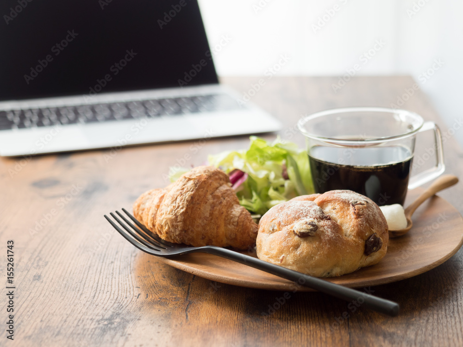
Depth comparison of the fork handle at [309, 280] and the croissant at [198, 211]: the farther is the croissant.
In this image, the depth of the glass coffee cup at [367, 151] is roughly 45 centimeters.
